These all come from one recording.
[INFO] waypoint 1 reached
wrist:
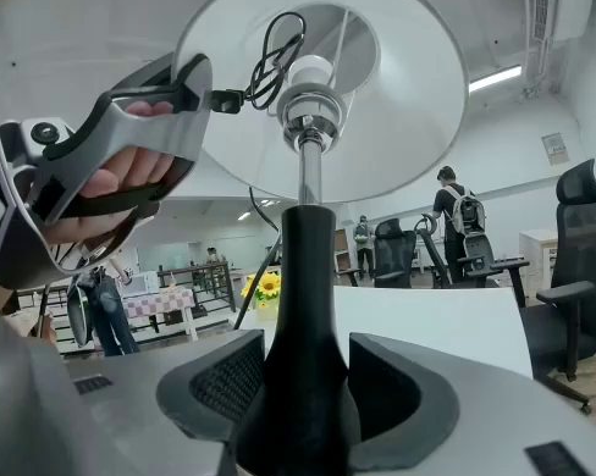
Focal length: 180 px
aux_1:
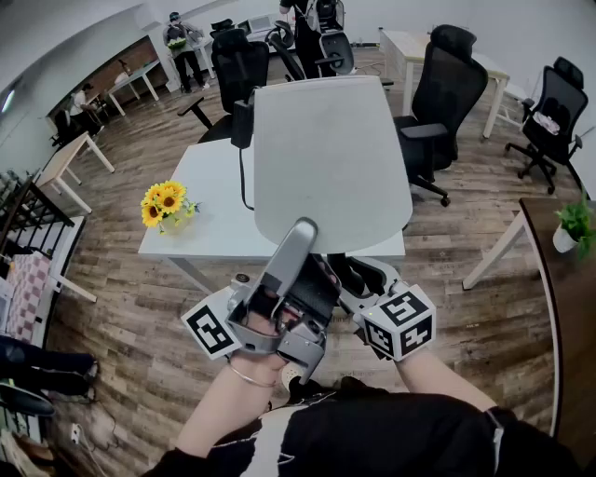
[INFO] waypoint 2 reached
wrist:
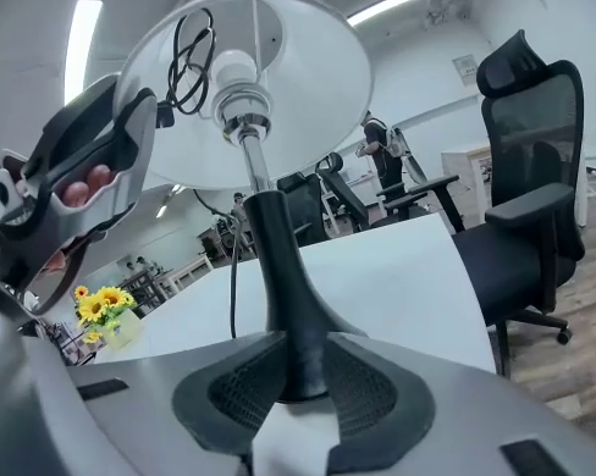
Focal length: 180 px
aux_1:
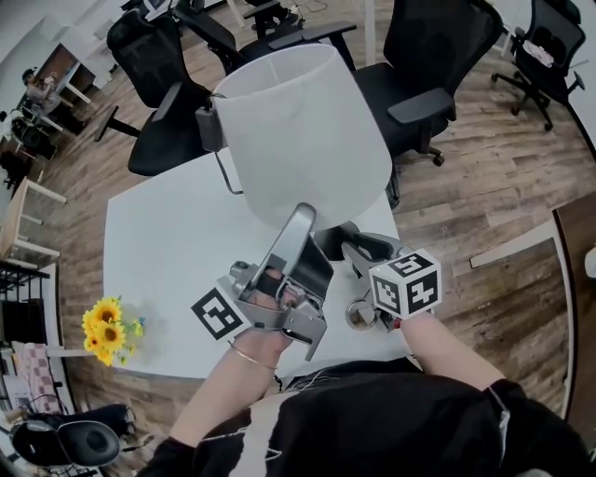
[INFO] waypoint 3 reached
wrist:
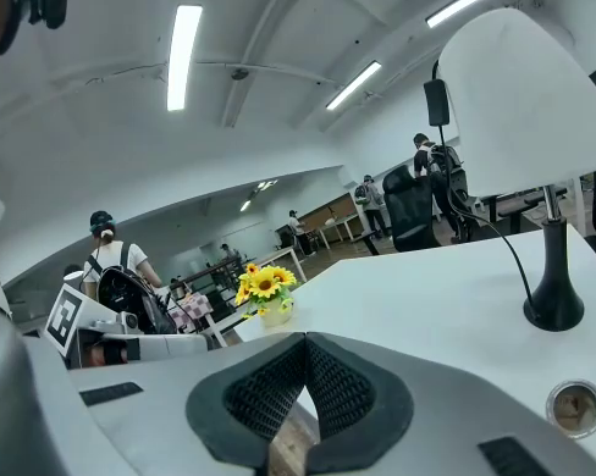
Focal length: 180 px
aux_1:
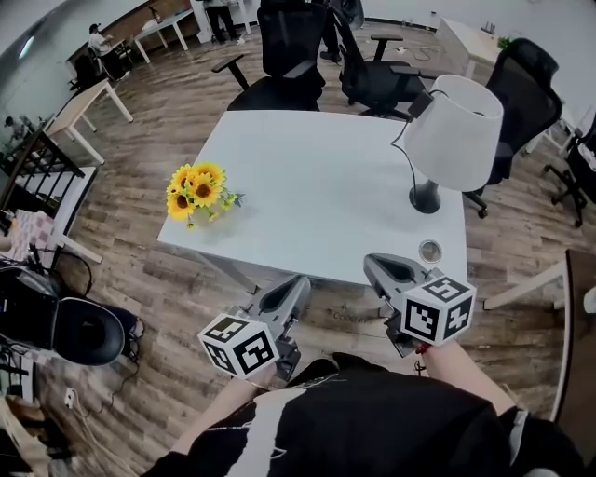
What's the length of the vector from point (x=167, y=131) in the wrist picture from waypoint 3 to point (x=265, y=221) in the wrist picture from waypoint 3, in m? 3.49
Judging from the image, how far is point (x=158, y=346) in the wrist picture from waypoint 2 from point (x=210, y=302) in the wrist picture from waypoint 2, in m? 0.17
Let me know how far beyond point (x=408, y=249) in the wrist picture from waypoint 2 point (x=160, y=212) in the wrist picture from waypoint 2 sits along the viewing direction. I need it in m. 4.42
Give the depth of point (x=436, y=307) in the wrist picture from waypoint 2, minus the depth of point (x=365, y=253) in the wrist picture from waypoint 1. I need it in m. -4.16
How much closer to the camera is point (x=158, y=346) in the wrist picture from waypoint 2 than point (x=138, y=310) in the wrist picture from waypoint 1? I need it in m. 1.10
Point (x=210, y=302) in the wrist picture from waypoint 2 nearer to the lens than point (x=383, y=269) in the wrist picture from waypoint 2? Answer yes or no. no
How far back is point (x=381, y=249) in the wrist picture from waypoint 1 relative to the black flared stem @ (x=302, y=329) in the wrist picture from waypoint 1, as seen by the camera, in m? 1.57
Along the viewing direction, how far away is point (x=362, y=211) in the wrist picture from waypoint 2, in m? 1.13
